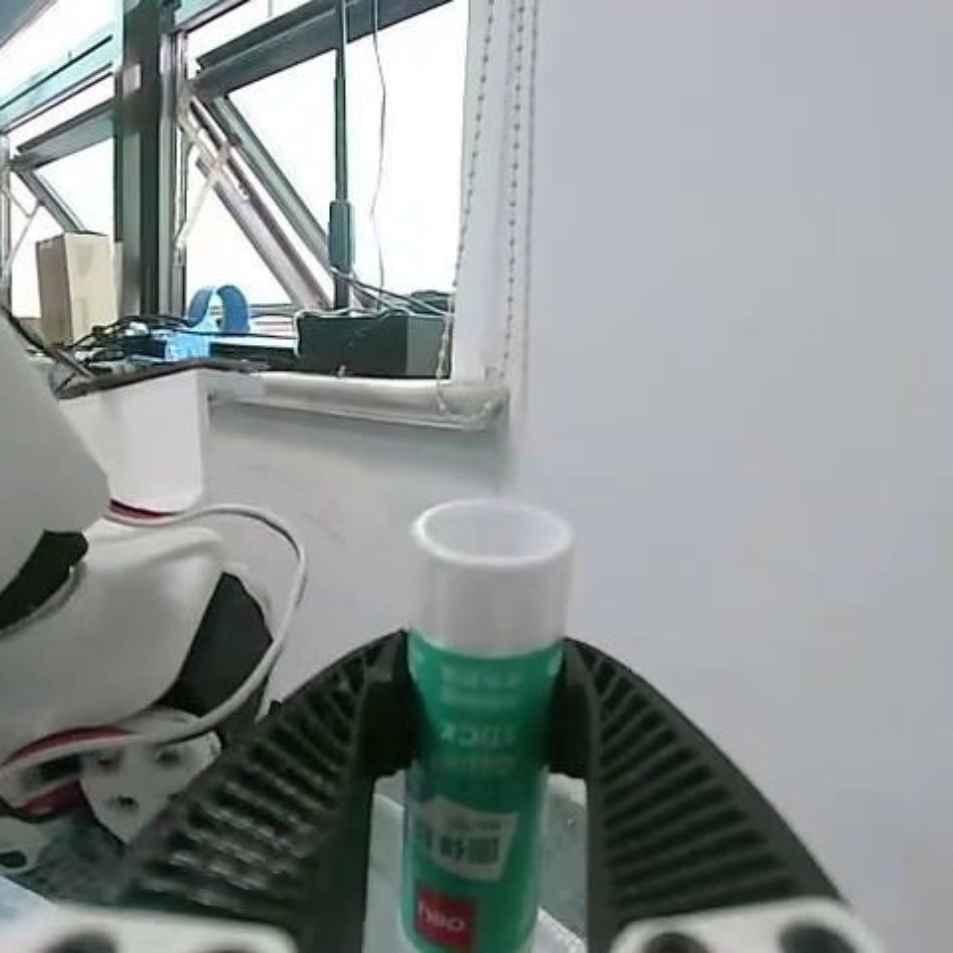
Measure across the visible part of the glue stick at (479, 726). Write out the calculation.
True size ≈ 1.7 cm
Edge pixels: (420, 724), (549, 729)
Size in the image = sqrt((549 - 420)^2 + (729 - 724)^2) = 129 px
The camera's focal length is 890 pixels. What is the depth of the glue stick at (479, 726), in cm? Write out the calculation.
Depth = focal length * true size / size in the image = 890 * 1.7 / 129 = 11.7 cm
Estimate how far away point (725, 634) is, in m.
0.47
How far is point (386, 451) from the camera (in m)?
0.68
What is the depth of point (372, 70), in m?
0.97
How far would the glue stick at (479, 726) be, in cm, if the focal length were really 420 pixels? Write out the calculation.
Depth = focal length * true size / size in the image = 420 * 1.7 / 129 = 5.5 cm
